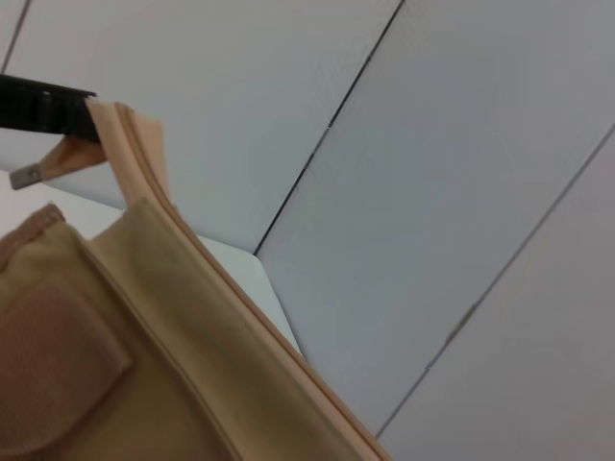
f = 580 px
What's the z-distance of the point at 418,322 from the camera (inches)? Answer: Roughly 22.7 in
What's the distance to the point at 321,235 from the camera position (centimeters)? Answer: Roughly 75.4 cm
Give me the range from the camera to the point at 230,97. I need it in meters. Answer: Roughly 0.757 m
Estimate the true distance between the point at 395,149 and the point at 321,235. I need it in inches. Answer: Roughly 5.9 in
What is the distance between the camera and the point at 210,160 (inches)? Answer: Roughly 31.3 in
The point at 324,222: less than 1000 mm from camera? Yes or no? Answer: Yes
